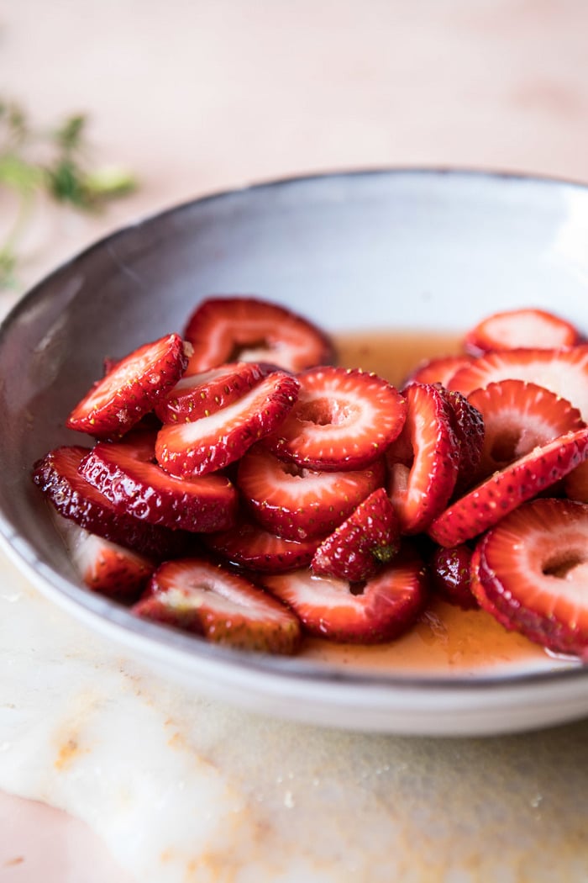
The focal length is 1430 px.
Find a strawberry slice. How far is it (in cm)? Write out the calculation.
Position in the image: (218, 607)
Opposite edges: (149, 584), (300, 636)
Apparent span = √((300 - 149)² + (636 - 584)²) = 160 px
True span ≈ 3.4 cm
Depth = focal length · true span / apparent span = 1430 · 3.4 / 160 = 30.4 cm
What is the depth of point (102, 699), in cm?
32.7
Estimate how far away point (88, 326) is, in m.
0.401
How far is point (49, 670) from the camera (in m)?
0.336
